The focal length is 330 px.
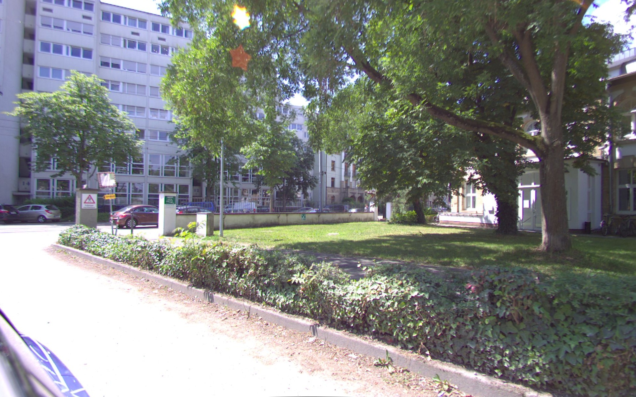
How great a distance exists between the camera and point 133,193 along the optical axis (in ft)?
138

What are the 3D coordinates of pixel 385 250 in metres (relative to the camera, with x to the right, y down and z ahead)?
(1.92, 1.38, 8.83)

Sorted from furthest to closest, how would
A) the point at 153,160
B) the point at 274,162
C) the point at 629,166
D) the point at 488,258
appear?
the point at 153,160
the point at 274,162
the point at 629,166
the point at 488,258

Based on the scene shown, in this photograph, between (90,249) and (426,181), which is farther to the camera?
(426,181)

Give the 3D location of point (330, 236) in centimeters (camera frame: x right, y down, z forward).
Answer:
(69, 152, 1320)

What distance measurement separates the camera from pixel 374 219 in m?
28.3

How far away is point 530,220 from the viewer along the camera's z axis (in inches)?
812

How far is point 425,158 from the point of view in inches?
479

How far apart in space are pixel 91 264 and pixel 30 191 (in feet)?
128

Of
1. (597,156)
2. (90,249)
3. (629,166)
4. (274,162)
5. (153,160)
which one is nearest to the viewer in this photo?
(90,249)

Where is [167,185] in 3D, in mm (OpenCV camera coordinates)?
(-19089, -1589, 43401)

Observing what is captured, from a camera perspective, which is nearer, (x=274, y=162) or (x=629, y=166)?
(x=629, y=166)

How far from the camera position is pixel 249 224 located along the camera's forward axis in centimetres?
1774

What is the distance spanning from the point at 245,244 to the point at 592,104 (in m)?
13.7

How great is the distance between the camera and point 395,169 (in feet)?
40.0

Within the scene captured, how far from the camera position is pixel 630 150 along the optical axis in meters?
16.3

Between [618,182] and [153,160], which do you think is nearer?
[618,182]

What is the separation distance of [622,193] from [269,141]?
2075 centimetres

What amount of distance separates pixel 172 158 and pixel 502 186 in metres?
43.6

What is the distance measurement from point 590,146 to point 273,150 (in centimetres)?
1734

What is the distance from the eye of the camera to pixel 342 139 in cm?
1471

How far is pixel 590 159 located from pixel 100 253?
15.4 meters

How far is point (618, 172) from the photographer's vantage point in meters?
16.8
